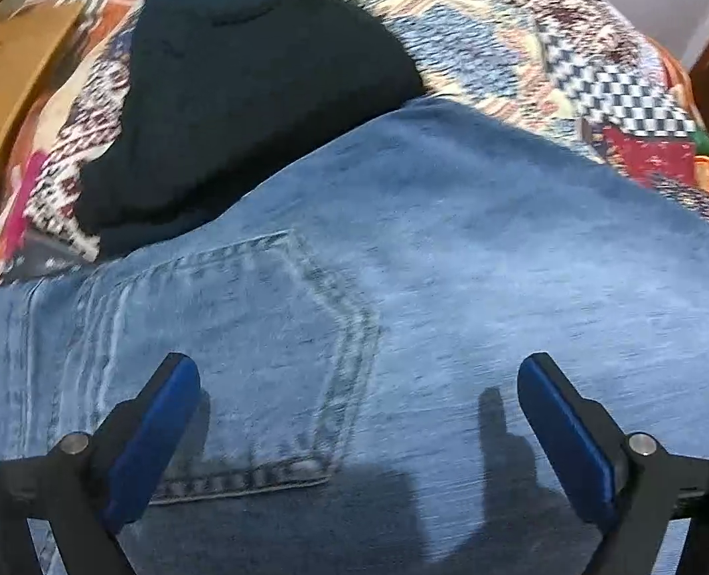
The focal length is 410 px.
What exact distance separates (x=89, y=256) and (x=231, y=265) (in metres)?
0.158

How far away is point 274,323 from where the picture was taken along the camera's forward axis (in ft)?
0.500

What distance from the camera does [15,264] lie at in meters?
0.221

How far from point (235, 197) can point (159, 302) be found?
0.111 meters

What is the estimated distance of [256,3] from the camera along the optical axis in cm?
34.5

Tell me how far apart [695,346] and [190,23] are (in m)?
0.470

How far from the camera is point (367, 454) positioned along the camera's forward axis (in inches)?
4.92

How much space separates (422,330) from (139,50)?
33.8cm

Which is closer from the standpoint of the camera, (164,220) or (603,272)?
(603,272)

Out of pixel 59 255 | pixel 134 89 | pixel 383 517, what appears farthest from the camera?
pixel 134 89

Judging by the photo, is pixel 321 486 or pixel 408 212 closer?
pixel 321 486

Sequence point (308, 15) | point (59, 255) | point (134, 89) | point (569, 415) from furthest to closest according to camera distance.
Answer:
point (308, 15)
point (134, 89)
point (59, 255)
point (569, 415)

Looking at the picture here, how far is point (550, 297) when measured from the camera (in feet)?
0.519

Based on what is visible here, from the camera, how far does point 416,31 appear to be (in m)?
0.298

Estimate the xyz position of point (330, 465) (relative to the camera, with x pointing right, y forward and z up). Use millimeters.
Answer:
(-8, 125, -58)

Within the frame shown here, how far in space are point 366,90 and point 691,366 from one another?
0.803 feet

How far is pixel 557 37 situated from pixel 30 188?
0.522m

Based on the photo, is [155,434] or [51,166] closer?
[155,434]

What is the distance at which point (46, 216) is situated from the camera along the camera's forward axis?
0.770 ft

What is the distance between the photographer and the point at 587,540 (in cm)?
10.2

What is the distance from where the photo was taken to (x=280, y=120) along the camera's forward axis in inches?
9.60

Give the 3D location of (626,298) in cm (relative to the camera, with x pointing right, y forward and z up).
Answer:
(12.9, 16.5, -0.8)

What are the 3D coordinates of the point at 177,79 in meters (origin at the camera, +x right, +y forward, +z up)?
(-0.140, 0.269, 0.158)
